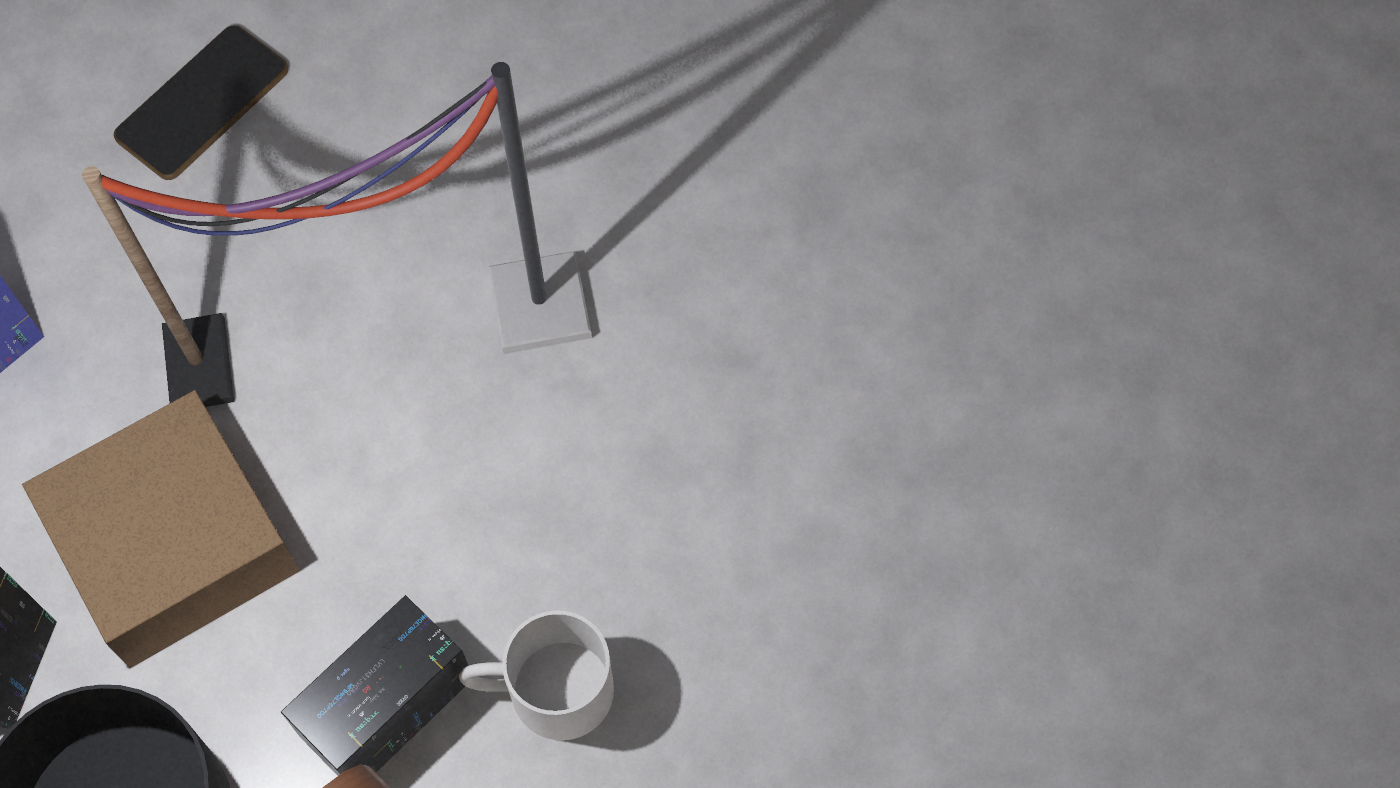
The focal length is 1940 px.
The Euclidean distance from the mug near [552, 675] to the box near [379, 691] measures 15 centimetres.
The Euclidean distance from the surface at [256, 193] to the surface at [703, 604] measures 55 centimetres.
The Euclidean distance from the surface at [442, 139] to the phone near [200, 102] measures 22 centimetres.
The Euclidean distance from the surface at [153, 716] to the surface at [135, 566] measures 12 centimetres.
The Euclidean distance from the surface at [1244, 366] to the surface at [688, 577] measures 51 centimetres.
In this photo, of the phone near [200, 102] and the box near [379, 691], the more distant one is the phone.
The scene depth at the mug near [552, 675] is 155 centimetres.
The surface at [153, 716] is at a depth of 151 centimetres.
